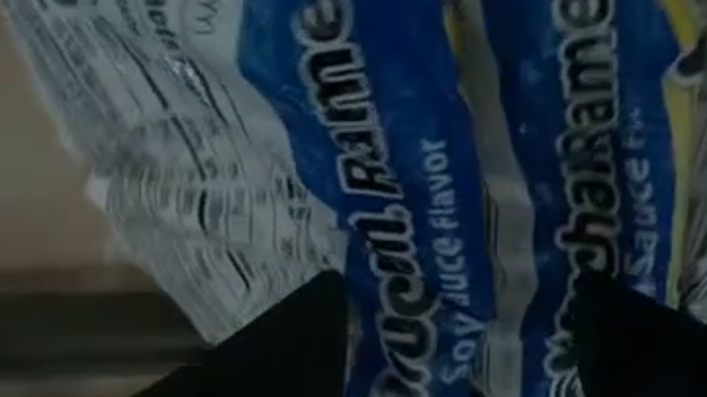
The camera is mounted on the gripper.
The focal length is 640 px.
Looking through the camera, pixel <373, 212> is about 4.3in away.
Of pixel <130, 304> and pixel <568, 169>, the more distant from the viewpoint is pixel <130, 304>.
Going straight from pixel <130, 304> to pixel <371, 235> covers 5.9in.
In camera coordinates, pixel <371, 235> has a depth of 4.3in.
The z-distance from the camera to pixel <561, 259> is 4.2in.
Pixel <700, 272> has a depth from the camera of 4.6in.
